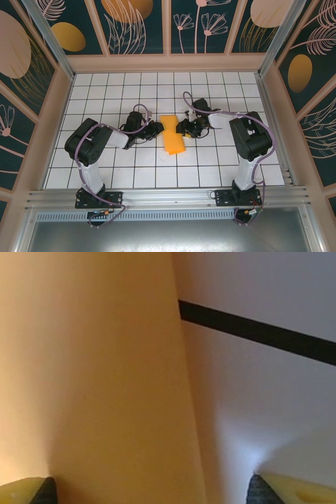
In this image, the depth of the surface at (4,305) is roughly 87 mm.
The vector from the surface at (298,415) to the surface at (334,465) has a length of 11 mm.
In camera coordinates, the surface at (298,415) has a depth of 84 mm.
